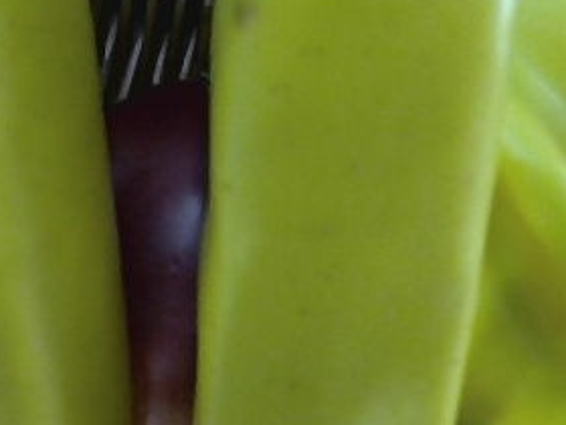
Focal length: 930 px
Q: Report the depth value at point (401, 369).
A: Roughly 0.107 m from the viewpoint.
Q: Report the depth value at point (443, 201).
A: Roughly 0.104 m from the viewpoint.
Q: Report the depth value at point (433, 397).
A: Roughly 0.108 m from the viewpoint.
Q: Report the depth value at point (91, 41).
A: Roughly 0.125 m from the viewpoint.
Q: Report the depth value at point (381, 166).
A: Roughly 0.103 m from the viewpoint.
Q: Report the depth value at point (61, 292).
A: Roughly 0.120 m from the viewpoint.
